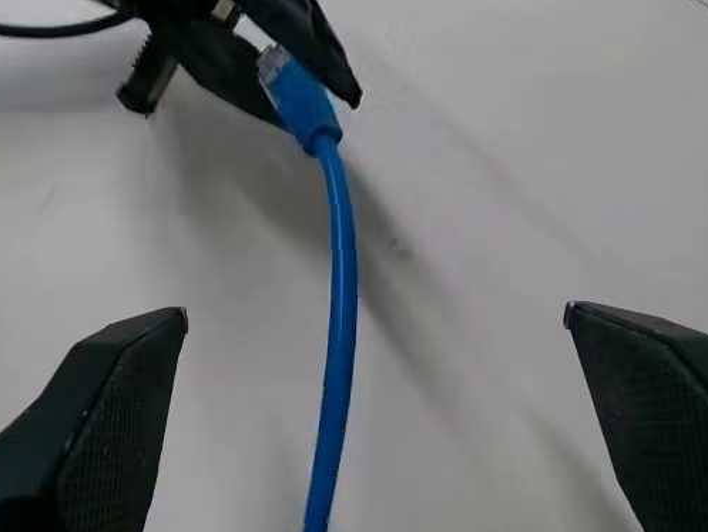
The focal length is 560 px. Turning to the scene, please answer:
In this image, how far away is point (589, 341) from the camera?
0.320 ft

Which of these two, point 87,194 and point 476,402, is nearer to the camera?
point 476,402

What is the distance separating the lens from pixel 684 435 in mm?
73

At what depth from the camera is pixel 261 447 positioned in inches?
6.20

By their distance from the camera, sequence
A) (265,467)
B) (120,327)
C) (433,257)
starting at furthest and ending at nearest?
1. (433,257)
2. (265,467)
3. (120,327)

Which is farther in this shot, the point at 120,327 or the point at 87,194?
the point at 87,194

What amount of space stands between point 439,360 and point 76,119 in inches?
7.80

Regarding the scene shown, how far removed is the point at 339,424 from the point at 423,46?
8.96 inches

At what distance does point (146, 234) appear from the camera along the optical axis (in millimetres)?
216

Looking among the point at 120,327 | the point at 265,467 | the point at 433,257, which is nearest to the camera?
the point at 120,327

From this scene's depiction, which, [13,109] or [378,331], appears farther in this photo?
[13,109]

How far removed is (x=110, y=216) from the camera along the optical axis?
22.2 centimetres

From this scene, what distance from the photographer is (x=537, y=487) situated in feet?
0.500

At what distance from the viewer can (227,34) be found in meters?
0.173

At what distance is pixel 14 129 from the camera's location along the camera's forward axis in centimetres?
25.1

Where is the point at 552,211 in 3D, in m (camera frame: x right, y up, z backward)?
(0.074, 0.020, -0.216)

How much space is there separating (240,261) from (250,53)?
0.239 feet

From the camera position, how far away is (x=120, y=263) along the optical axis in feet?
0.682

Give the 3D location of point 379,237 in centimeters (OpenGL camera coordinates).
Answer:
(0.9, 1.0, -21.0)

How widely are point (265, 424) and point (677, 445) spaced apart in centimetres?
11.4

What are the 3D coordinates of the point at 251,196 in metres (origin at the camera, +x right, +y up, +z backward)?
(-0.041, 0.028, -0.225)

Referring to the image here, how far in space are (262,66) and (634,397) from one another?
0.399ft

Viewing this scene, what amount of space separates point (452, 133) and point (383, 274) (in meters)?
0.080
